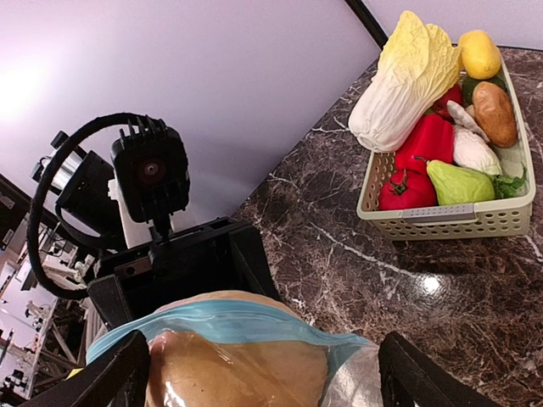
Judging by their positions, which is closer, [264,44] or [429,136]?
[429,136]

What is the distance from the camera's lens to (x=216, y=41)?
626 mm

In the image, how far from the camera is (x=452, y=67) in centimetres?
29.7

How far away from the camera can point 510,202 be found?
0.195 m

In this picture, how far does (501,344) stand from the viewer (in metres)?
0.196

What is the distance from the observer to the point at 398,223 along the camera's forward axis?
0.317 m

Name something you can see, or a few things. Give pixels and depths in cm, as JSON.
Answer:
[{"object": "peach", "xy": [237, 373], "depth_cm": 8.8}, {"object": "pale cabbage", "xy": [400, 76], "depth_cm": 31.5}, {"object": "beige basket", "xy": [444, 214], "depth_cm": 24.8}]

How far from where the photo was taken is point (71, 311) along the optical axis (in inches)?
122.87

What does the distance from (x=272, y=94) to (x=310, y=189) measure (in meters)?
0.296

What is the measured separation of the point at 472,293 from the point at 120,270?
0.334 m

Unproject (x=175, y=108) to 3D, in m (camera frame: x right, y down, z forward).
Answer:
(-0.214, -0.232, 0.656)

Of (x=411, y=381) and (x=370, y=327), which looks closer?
(x=411, y=381)

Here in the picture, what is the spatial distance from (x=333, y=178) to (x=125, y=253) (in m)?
0.447

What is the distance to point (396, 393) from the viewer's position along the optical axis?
77 millimetres

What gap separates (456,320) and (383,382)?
238 millimetres

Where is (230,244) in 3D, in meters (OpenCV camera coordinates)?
(-0.021, 0.026, 0.184)

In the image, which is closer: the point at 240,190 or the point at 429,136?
the point at 429,136

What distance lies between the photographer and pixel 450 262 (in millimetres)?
292
